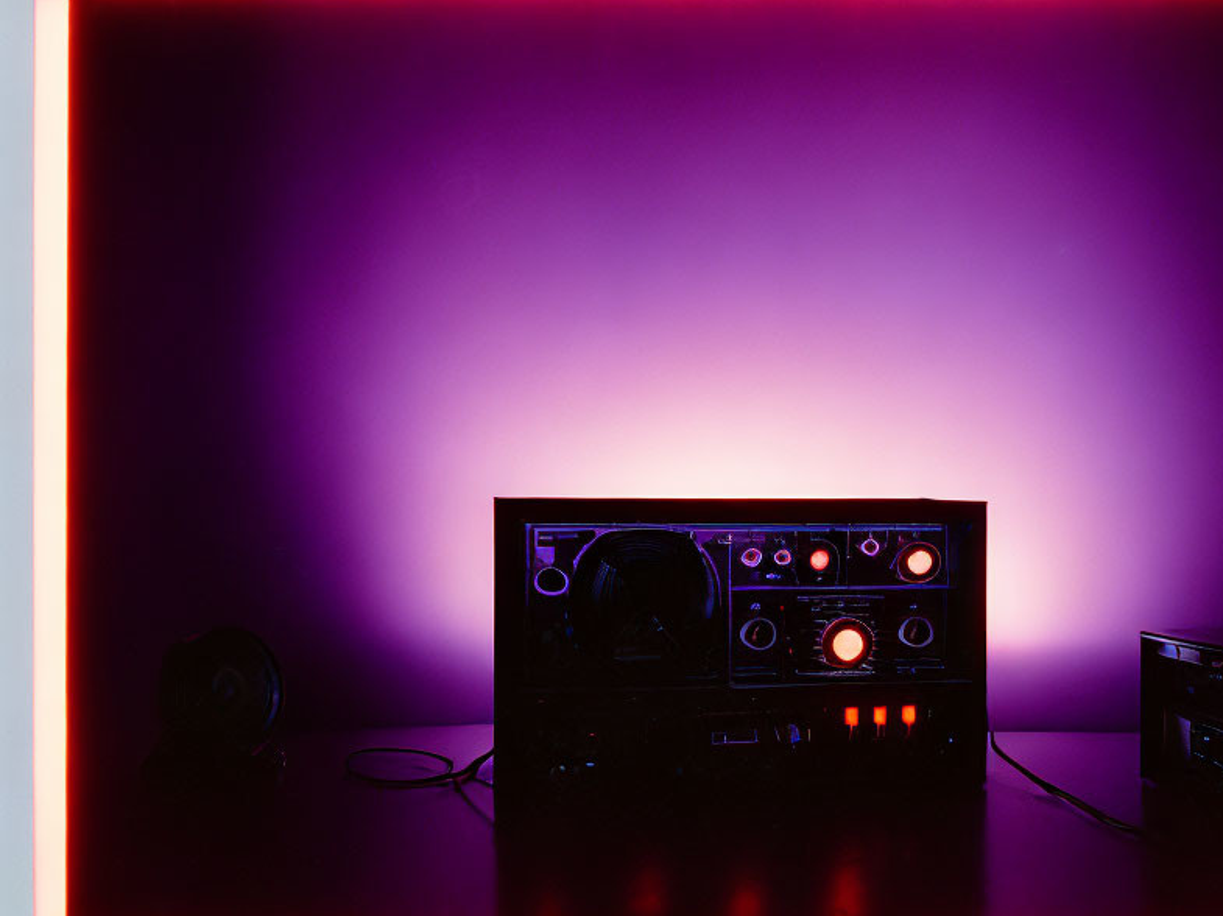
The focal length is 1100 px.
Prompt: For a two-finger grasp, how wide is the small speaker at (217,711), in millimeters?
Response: 107 mm

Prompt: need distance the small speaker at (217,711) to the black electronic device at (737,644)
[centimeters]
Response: 46.7 cm

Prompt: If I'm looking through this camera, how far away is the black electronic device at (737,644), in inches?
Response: 35.5 in

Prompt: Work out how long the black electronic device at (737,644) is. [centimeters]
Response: 39.5 cm

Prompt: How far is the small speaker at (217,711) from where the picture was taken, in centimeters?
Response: 96.8 cm

